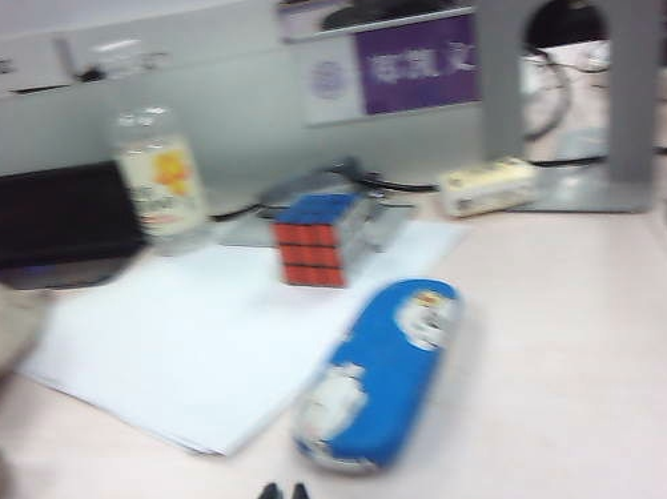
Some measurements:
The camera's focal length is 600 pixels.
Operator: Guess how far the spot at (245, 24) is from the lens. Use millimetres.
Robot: 717mm
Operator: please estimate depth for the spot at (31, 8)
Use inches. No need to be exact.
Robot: 32in
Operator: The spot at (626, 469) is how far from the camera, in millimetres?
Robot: 270mm
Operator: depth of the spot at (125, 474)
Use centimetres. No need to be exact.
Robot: 33cm
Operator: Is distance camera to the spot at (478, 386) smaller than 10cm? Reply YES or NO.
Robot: NO
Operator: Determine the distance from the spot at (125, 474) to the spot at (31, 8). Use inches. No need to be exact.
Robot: 28in
